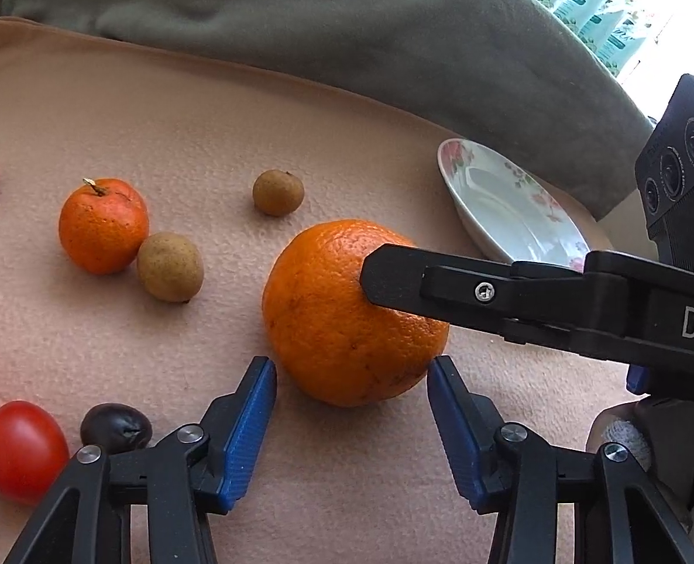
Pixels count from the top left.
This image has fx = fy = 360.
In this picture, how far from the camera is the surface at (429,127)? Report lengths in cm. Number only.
32.4
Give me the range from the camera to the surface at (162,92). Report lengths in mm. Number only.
206
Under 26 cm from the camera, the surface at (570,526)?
yes
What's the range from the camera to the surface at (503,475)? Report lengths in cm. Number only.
6.7
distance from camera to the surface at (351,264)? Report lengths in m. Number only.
0.115
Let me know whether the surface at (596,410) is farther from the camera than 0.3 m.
no
